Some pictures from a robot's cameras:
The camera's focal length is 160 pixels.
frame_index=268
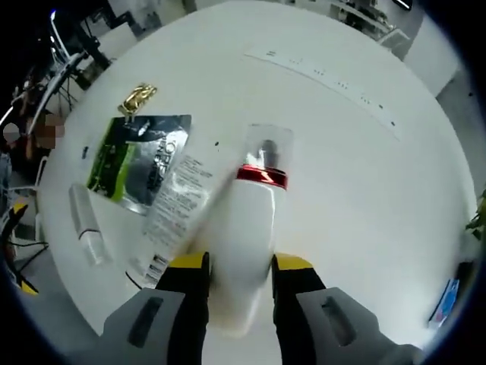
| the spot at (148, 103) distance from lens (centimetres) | 18.9 |
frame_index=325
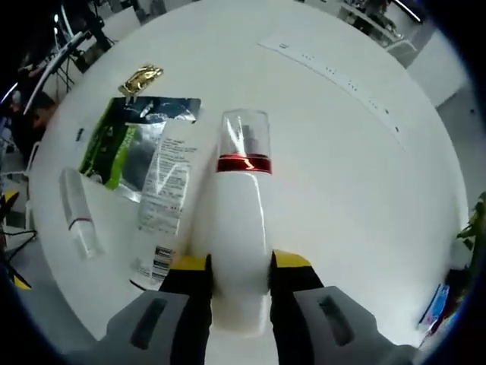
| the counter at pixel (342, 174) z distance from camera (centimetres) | 13.8 |
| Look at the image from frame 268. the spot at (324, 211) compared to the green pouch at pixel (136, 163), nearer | spot at (324, 211) |
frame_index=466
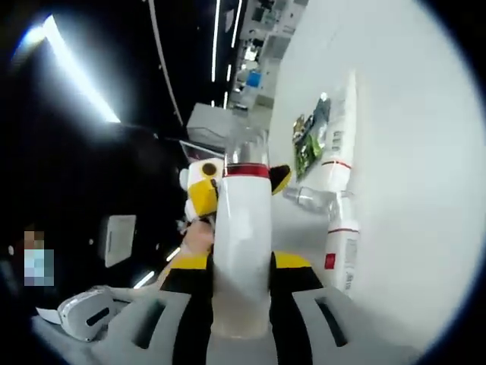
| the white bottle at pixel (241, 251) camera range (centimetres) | 8.8 |
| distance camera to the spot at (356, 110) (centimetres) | 15.5 |
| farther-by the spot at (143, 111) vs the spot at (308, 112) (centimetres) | 219.5 |
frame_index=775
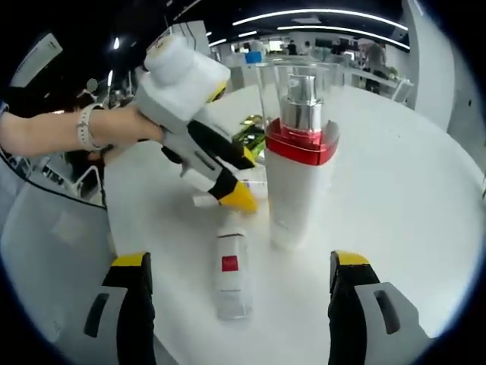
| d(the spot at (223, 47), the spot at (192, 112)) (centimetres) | 498.3 |
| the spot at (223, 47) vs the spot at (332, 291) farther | spot at (223, 47) |
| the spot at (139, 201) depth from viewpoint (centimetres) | 25.6 |
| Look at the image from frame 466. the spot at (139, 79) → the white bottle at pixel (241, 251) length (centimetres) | 323.1 |
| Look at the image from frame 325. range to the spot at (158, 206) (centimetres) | 13.2 |
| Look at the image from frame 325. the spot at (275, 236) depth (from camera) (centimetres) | 12.7 |
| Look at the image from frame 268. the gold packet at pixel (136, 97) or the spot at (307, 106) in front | spot at (307, 106) |
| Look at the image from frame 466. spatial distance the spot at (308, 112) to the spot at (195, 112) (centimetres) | 485.8 |
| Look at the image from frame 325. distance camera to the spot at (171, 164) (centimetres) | 13.9 |
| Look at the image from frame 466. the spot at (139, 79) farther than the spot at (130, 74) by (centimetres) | 27.0 |
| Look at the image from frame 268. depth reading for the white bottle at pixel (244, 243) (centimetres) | 9.0 |
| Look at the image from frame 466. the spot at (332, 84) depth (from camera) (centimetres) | 22.3 |
